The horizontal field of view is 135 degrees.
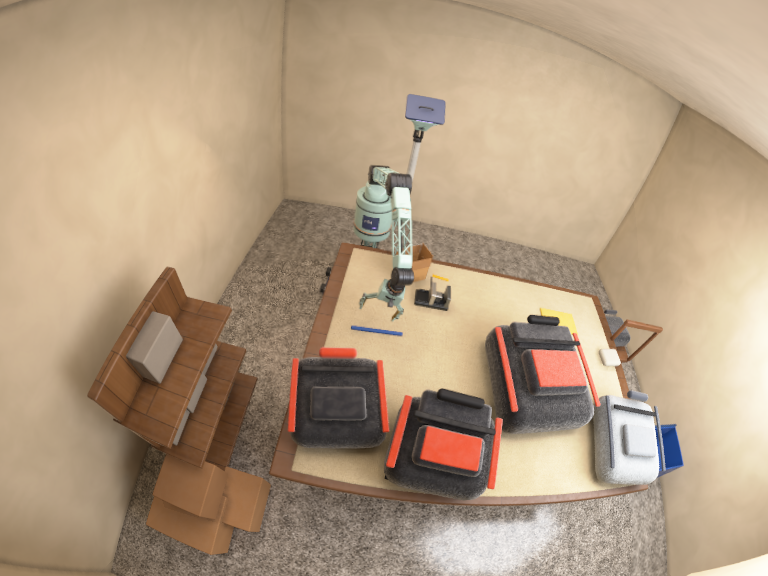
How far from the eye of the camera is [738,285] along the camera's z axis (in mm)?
1558

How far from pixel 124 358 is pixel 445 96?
330.1 cm

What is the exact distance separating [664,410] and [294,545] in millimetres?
3404

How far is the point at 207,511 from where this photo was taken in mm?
1215

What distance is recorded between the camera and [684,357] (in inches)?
82.75

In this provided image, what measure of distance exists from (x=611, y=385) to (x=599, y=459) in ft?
2.102

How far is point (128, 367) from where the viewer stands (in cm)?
102.2

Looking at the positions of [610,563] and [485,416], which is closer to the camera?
[485,416]

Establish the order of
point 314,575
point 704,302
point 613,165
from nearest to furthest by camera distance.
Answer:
point 314,575
point 704,302
point 613,165

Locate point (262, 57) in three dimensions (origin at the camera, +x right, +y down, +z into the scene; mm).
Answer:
(-1100, -2087, 2281)

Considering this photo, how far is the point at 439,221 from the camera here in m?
3.932

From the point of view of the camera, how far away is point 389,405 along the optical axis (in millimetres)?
1551

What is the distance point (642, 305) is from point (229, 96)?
4559mm

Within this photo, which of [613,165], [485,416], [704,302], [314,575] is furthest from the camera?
[613,165]

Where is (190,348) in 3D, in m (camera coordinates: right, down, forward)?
(-0.880, 0.275, 1.281)

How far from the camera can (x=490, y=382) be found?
171.0cm

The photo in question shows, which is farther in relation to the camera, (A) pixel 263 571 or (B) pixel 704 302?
(B) pixel 704 302

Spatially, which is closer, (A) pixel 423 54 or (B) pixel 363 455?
(B) pixel 363 455

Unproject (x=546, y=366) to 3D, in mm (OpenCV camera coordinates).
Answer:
(818, 395, 1463)

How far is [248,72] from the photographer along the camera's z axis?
2.164 m

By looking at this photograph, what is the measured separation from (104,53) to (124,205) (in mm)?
823

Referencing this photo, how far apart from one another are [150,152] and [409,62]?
2431 millimetres

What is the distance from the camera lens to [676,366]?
7.161 ft
